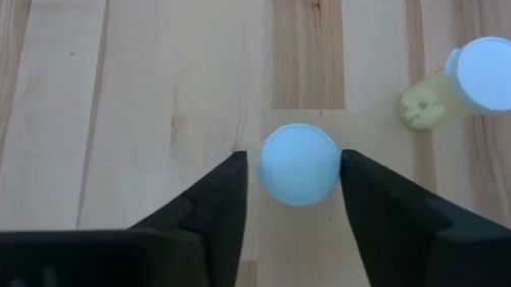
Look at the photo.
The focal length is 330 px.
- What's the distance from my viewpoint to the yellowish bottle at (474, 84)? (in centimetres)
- 11.2cm.
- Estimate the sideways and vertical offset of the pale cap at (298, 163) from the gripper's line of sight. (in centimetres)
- Right: 0.1cm, up: 0.3cm.
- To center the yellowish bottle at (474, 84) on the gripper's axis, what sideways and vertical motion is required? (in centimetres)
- Right: 6.2cm, up: 2.5cm.
